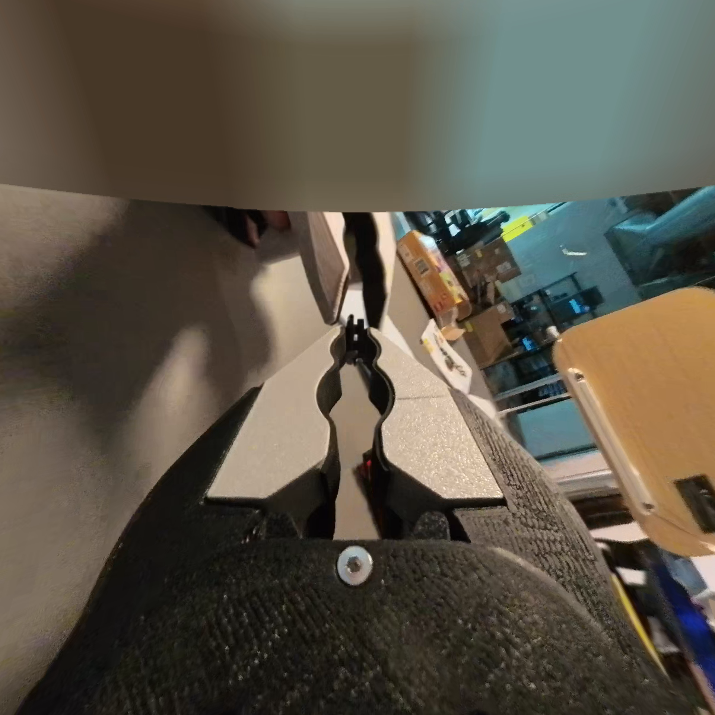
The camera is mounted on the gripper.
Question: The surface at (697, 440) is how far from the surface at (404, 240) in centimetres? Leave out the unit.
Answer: 52.7

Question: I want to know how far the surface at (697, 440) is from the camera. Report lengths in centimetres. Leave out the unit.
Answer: 41.7

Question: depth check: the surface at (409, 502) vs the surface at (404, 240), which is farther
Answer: surface at (404, 240)

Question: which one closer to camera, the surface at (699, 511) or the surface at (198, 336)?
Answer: surface at (198, 336)

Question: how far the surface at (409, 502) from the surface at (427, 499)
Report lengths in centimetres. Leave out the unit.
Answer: 0.6

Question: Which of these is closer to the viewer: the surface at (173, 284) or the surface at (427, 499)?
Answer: surface at (427, 499)

